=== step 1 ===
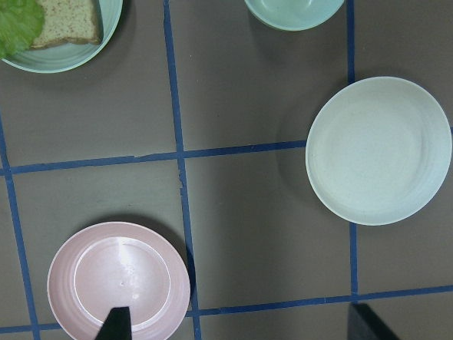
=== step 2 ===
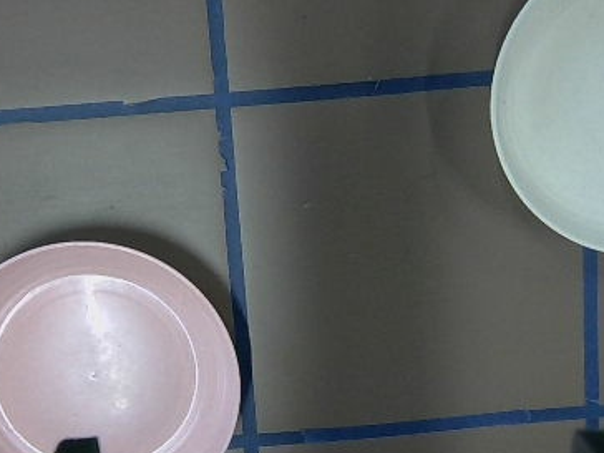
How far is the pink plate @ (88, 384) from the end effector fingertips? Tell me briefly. From the fingertips, the distance to the pink plate @ (88, 384) comes to 16.1 inches.
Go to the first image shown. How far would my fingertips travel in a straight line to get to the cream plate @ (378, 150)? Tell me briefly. The gap between the jaw tips and the cream plate @ (378, 150) is about 16.6 inches.
